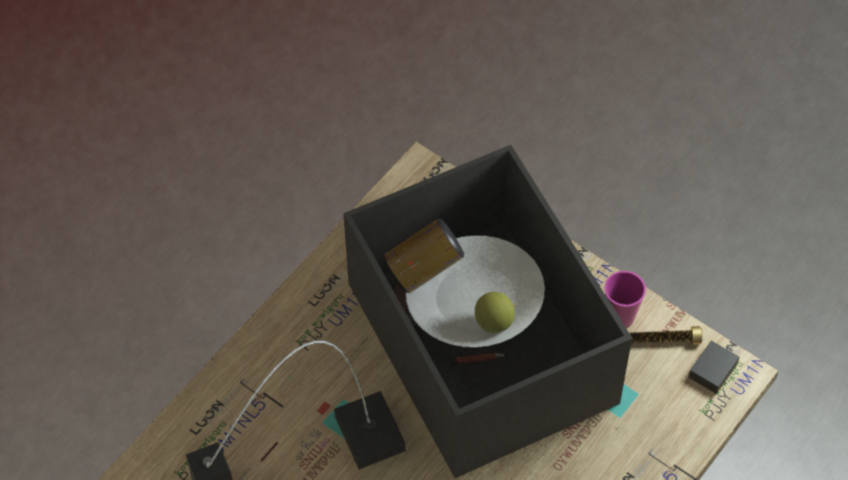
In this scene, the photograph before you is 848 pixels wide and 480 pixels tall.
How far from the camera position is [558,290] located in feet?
10.259

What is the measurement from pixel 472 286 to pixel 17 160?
143.0 cm

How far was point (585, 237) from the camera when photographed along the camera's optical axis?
3.981m

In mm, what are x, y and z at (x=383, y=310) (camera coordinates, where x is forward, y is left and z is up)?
(3023, 64, -112)

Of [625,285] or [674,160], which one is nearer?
[625,285]

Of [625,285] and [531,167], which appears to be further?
[531,167]

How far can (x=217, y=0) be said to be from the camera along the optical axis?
14.170 ft

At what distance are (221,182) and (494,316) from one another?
4.155 ft

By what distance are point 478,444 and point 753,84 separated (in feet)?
5.062

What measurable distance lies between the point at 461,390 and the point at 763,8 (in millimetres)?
1595

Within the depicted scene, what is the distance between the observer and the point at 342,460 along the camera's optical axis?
3033 millimetres

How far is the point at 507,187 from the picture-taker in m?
3.169

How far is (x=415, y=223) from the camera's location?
123.26 inches

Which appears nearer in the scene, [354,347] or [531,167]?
[354,347]

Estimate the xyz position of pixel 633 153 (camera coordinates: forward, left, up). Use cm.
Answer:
(409.3, -45.1, 18.6)

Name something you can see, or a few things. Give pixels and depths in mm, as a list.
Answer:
- bolt (669,336): 3126 mm
- can (423,256): 2966 mm

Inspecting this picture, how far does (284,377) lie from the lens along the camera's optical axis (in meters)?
3.113

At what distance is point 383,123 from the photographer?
4.137 m
